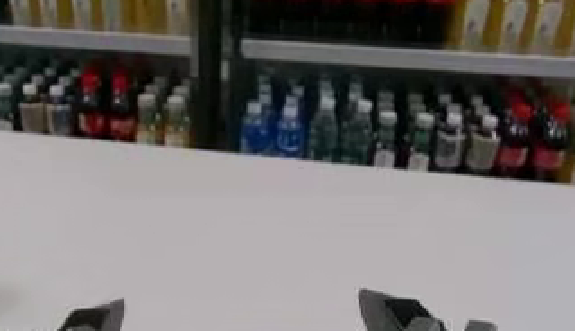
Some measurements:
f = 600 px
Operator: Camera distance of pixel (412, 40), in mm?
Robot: Looks like 1306 mm.
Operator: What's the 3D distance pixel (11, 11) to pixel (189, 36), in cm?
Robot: Approximately 41.8 cm.
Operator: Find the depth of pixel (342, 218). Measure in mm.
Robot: About 523 mm from the camera.
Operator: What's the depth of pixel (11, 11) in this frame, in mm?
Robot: Somewhere near 1307 mm.
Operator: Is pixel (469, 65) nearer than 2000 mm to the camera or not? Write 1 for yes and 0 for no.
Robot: 1
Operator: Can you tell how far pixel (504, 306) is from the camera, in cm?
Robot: The depth is 43.2 cm.
